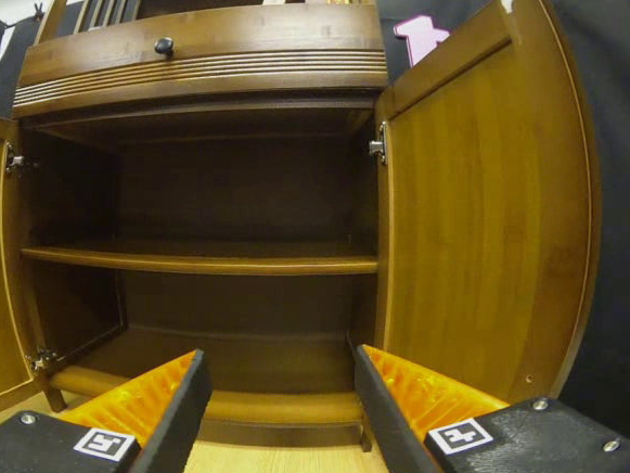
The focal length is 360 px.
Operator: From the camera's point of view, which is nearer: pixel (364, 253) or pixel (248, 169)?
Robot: pixel (364, 253)
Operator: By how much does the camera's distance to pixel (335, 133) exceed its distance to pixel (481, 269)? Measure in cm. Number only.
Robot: 45.7
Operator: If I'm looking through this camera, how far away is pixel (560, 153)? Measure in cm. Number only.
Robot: 14.3
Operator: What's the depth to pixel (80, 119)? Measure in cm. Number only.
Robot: 38.2
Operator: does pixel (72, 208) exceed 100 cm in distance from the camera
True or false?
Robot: false
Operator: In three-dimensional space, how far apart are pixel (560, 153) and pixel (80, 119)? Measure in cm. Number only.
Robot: 53.5
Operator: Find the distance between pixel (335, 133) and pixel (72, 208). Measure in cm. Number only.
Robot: 57.9
